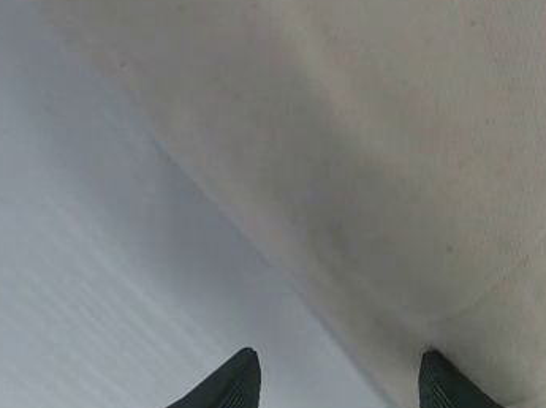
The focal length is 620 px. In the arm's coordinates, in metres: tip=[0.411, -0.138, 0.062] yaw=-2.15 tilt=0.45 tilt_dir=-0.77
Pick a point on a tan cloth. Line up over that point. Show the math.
Tan cloth: pixel (527, 136)
Going straight down, the gripper lands at: (327, 297)
Gap right in the image ≈ 0.051 m
Gap up in the image ≈ 0.050 m
Image right, in the arm's axes = (cos(yaw), sin(yaw)) = (cos(-2.15), sin(-2.15)) = (-0.547, -0.837)
Image up, in the arm's axes = (-sin(yaw), cos(yaw)) = (0.837, -0.547)
Move = gap right * image right + gap up * image up = 0.051 * (-0.547, -0.837) + 0.050 * (0.837, -0.547) = (0.014, -0.070) m
Goal = tip + move = (0.411, -0.138) + (0.014, -0.070) = (0.425, -0.208) m
Length of the move = sqrt(0.014^2 + (-0.070)^2) = 0.071 m
Lined up before the move (within 0.02 m)? 0.071 >= 0.02, so no
